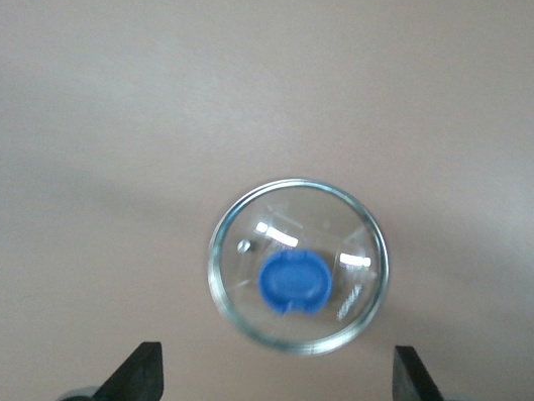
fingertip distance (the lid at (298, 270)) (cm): 16.1
